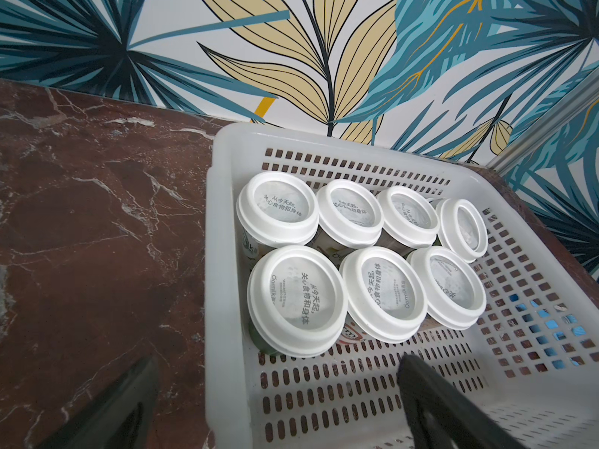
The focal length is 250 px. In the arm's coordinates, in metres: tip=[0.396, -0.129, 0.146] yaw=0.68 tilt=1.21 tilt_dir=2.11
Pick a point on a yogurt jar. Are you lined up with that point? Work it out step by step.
Yogurt jar: at (296, 287)
Spot straight below the gripper: (218, 410)
Error right in the image ~ 0.033 m
Error up in the image ~ 0.062 m
Image right, in the arm's axes = (cos(yaw), sin(yaw)) = (cos(0.68), sin(0.68)) = (0.778, 0.629)
Image up, in the arm's axes = (-sin(yaw), cos(yaw)) = (-0.629, 0.778)
Move = error right * image right + error up * image up = 0.033 * (0.778, 0.629) + 0.062 * (-0.629, 0.778) = (-0.013, 0.069) m
Goal = tip + move = (0.396, -0.129) + (-0.013, 0.069) = (0.383, -0.060) m
Length of the move = sqrt((-0.013)**2 + 0.069**2) = 0.070 m
Lined up (within 0.02 m)? 0.070 >= 0.02, so no
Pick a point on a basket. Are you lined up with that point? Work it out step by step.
Basket: at (544, 365)
Spot straight below the gripper: (218, 410)
Error right in the image ~ 0.312 m
Error up in the image ~ 0.039 m
Image right, in the arm's axes = (cos(yaw), sin(yaw)) = (cos(0.68), sin(0.68)) = (0.778, 0.629)
Image up, in the arm's axes = (-sin(yaw), cos(yaw)) = (-0.629, 0.778)
Move = error right * image right + error up * image up = 0.312 * (0.778, 0.629) + 0.039 * (-0.629, 0.778) = (0.218, 0.227) m
Goal = tip + move = (0.396, -0.129) + (0.218, 0.227) = (0.614, 0.098) m
Length of the move = sqrt(0.218**2 + 0.227**2) = 0.315 m
Lined up (within 0.02 m)? 0.315 >= 0.02, so no
